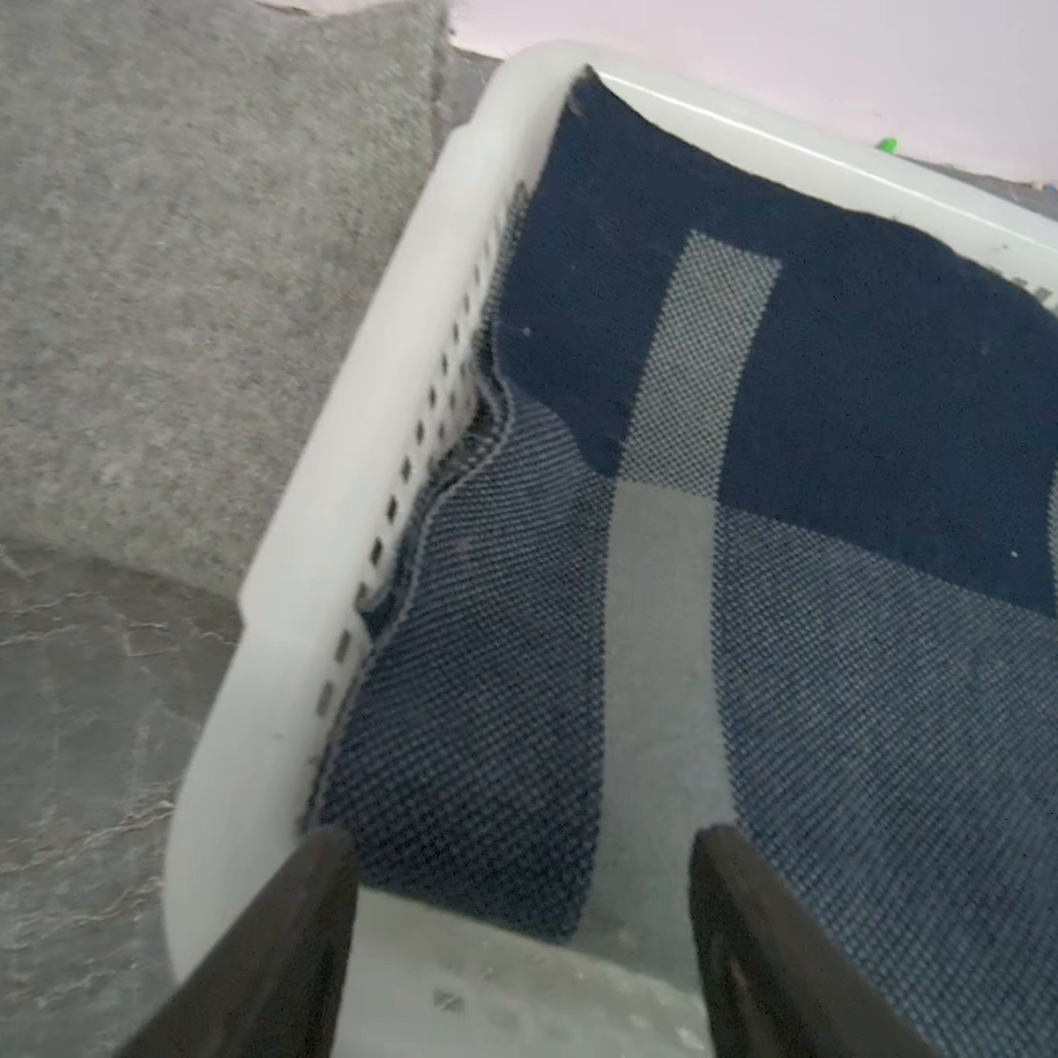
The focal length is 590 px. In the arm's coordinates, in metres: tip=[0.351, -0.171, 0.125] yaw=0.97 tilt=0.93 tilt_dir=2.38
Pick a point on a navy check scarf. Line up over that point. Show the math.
Navy check scarf: pixel (850, 697)
Spot straight below the gripper: (488, 852)
Error right in the picture ≈ 0.099 m
Error up in the picture ≈ 0.032 m
Picture right, in the arm's axes = (cos(yaw), sin(yaw)) = (cos(0.97), sin(0.97)) = (0.565, 0.825)
Picture up, in the arm's axes = (-sin(yaw), cos(yaw)) = (-0.825, 0.565)
Move = error right · picture right + error up · picture up = 0.099 · (0.565, 0.825) + 0.032 · (-0.825, 0.565) = (0.030, 0.100) m
New position = tip + move = (0.351, -0.171) + (0.030, 0.100) = (0.381, -0.071) m
Distance to move = √(0.030² + 0.100²) = 0.104 m
Lined up before the move (within 0.02 m)? 0.104 ≥ 0.02, so no
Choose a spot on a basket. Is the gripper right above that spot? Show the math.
Basket: pixel (301, 595)
Spot straight below the gripper: (488, 852)
Error right in the picture ≈ -0.038 m
Error up in the picture ≈ 0.041 m
Picture right, in the arm's axes = (cos(yaw), sin(yaw)) = (cos(0.97), sin(0.97)) = (0.565, 0.825)
Picture up, in the arm's axes = (-sin(yaw), cos(yaw)) = (-0.825, 0.565)
Move = error right · picture right + error up · picture up = -0.038 · (0.565, 0.825) + 0.041 · (-0.825, 0.565) = (-0.055, -0.008) m
New position = tip + move = (0.351, -0.171) + (-0.055, -0.008) = (0.296, -0.179) m
Distance to move = √((-0.055)² + (-0.008)²) = 0.056 m
Lined up (within 0.02 m)? 0.056 ≥ 0.02, so no
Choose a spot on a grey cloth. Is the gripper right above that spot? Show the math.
Grey cloth: pixel (25, 275)
Spot straight below the gripper: (488, 852)
Error right in the picture ≈ -0.149 m
Error up in the picture ≈ 0.159 m
Picture right, in the arm's axes = (cos(yaw), sin(yaw)) = (cos(0.97), sin(0.97)) = (0.565, 0.825)
Picture up, in the arm's axes = (-sin(yaw), cos(yaw)) = (-0.825, 0.565)
Move = error right · picture right + error up · picture up = -0.149 · (0.565, 0.825) + 0.159 · (-0.825, 0.565) = (-0.215, -0.033) m
New position = tip + move = (0.351, -0.171) + (-0.215, -0.033) = (0.136, -0.204) m
Distance to move = √((-0.215)² + (-0.033)²) = 0.218 m
Lined up (within 0.02 m)? 0.218 ≥ 0.02, so no
